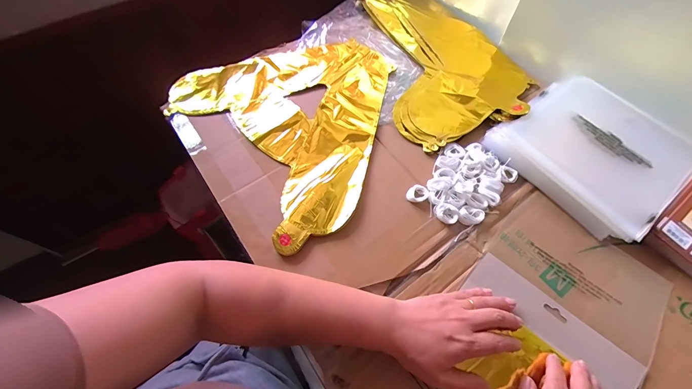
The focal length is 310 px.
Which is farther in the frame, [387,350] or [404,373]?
[404,373]

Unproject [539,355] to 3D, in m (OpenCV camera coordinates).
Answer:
(0.217, 0.181, 0.350)

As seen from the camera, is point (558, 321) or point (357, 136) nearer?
point (558, 321)

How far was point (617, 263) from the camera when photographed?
40.3 cm

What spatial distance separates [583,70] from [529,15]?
13.2 centimetres

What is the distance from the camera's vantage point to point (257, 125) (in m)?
0.52

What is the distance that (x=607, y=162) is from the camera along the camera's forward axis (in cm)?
44.4

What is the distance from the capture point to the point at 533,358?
34.9cm

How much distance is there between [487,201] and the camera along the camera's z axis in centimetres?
43.8

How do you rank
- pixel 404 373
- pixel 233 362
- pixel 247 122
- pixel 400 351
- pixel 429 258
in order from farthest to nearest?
1. pixel 247 122
2. pixel 233 362
3. pixel 429 258
4. pixel 404 373
5. pixel 400 351

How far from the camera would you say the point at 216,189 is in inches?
18.08

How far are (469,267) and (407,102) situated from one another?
0.28 m

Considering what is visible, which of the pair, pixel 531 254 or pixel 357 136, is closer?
pixel 531 254

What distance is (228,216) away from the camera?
1.454 ft

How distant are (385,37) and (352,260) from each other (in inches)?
18.07

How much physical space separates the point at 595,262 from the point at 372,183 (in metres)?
0.31

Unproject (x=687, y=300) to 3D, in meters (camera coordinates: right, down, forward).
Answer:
(0.417, 0.130, 0.382)

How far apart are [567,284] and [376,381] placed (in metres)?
0.26

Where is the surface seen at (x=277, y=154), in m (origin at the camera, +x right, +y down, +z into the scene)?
(-0.106, -0.063, 0.486)

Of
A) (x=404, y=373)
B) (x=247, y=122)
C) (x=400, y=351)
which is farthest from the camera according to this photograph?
(x=247, y=122)

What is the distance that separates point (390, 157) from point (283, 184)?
0.17 m

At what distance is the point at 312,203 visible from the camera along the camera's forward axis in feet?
1.43

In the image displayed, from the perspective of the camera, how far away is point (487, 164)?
0.46m
